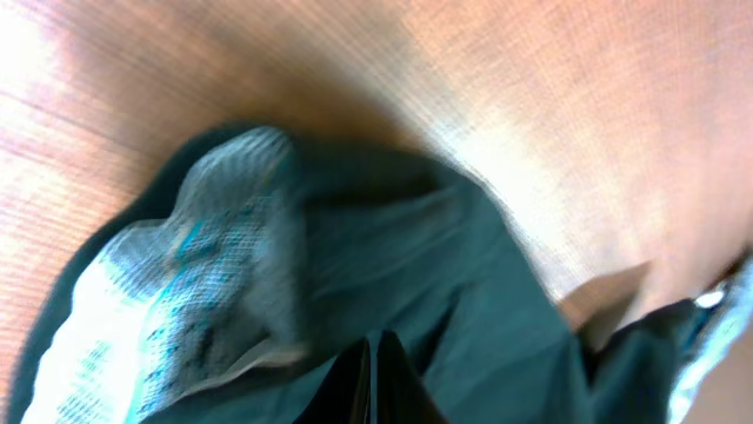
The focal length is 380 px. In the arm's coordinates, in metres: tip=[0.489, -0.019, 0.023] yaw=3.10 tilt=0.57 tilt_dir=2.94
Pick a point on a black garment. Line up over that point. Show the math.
Black garment: at (417, 270)
Spot straight below the gripper: (326, 284)
Offset right in the picture: about 0.034 m
Offset up in the picture: about -0.010 m, ignoring height (the point only appears above the landing spot because of the viewpoint)
Picture right, in the arm's axes = (cos(yaw), sin(yaw)) = (cos(3.10), sin(3.10)) = (-0.999, 0.042)
Picture up, in the arm's axes = (-sin(yaw), cos(yaw)) = (-0.042, -0.999)
Move = offset right * picture right + offset up * picture up = 0.034 * (-0.999, 0.042) + (-0.010) * (-0.042, -0.999) = (-0.034, 0.011) m
New position = tip + move = (0.489, -0.019) + (-0.034, 0.011) = (0.455, -0.008) m
Length of the move = sqrt((-0.034)^2 + 0.011^2) = 0.036 m
Lined up already (within 0.02 m)? 0.036 >= 0.02, so no
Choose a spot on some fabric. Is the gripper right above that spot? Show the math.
Fabric: at (318, 249)
Spot straight below the gripper: (326, 284)
Offset right in the picture: about 0.000 m
Offset up in the picture: about 0.012 m
Picture right, in the arm's axes = (cos(yaw), sin(yaw)) = (cos(3.10), sin(3.10)) = (-0.999, 0.042)
Picture up, in the arm's axes = (-sin(yaw), cos(yaw)) = (-0.042, -0.999)
Move = offset right * picture right + offset up * picture up = 0.000 * (-0.999, 0.042) + 0.012 * (-0.042, -0.999) = (-0.001, -0.012) m
New position = tip + move = (0.489, -0.019) + (-0.001, -0.012) = (0.488, -0.031) m
Length of the move = sqrt((-0.001)^2 + (-0.012)^2) = 0.012 m
Lined up (within 0.02 m)? 0.012 < 0.02, so yes
